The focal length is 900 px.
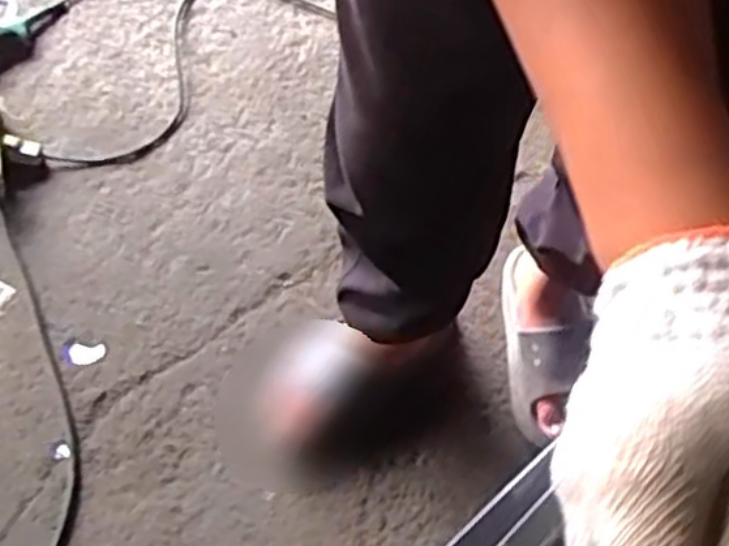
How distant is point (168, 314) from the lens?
1190 mm

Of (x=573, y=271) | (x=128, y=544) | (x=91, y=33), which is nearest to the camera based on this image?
(x=573, y=271)

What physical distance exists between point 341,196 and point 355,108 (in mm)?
130

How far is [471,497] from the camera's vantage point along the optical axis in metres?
1.06

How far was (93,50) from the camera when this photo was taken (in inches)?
53.33

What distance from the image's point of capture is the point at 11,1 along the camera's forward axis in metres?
1.40

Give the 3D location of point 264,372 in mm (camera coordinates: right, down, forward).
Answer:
(-118, 127, 1138)

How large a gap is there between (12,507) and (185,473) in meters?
0.21

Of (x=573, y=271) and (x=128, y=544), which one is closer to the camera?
(x=573, y=271)

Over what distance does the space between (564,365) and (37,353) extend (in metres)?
0.67

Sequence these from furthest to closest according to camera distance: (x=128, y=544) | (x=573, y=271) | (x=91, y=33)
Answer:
(x=91, y=33) > (x=128, y=544) > (x=573, y=271)

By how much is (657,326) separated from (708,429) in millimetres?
35

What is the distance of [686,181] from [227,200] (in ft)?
3.33

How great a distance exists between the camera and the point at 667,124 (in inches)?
10.53

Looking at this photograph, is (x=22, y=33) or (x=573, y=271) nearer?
(x=573, y=271)

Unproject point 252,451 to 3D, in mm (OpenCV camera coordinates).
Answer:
(-129, 219, 1100)

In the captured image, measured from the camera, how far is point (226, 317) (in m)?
1.17

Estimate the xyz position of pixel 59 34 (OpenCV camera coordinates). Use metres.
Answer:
(-0.420, -0.331, 1.373)

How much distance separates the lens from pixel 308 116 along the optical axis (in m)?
1.29

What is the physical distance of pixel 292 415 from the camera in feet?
3.65

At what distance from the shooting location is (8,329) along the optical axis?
1218 mm

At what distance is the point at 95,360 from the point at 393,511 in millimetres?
421
